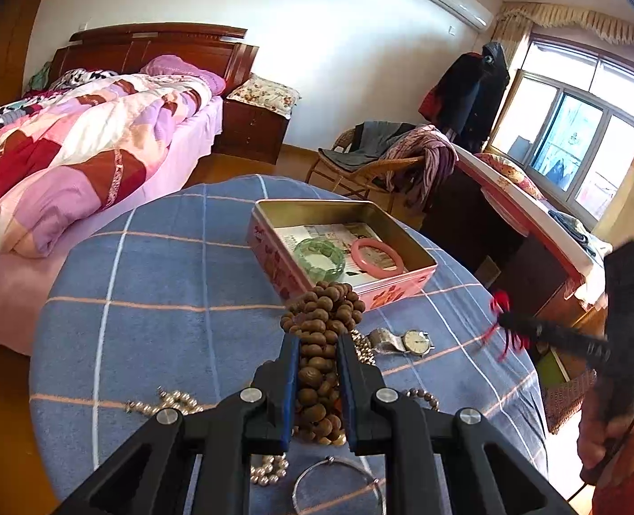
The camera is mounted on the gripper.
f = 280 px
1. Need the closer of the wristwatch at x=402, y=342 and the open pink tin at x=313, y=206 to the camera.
The wristwatch
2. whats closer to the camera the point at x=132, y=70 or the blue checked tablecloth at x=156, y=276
The blue checked tablecloth at x=156, y=276
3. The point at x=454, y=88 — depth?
172.2 cm
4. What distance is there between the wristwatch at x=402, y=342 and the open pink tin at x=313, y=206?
20.2 cm
